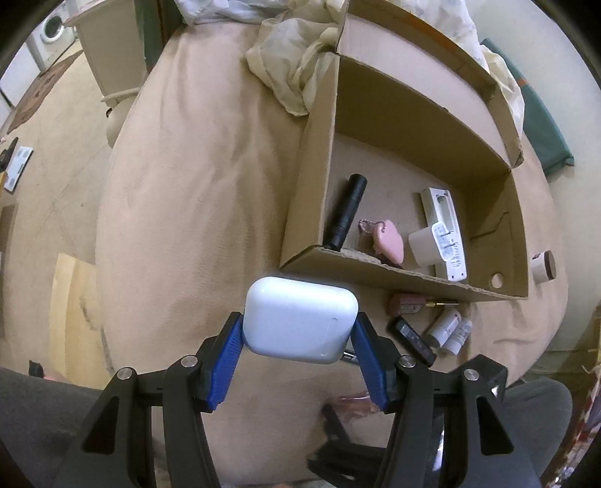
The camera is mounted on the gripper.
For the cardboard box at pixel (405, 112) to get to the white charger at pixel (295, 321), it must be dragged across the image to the left.
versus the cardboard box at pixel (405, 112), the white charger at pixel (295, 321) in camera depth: closer
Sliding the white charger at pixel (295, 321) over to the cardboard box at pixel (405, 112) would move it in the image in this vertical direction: up.
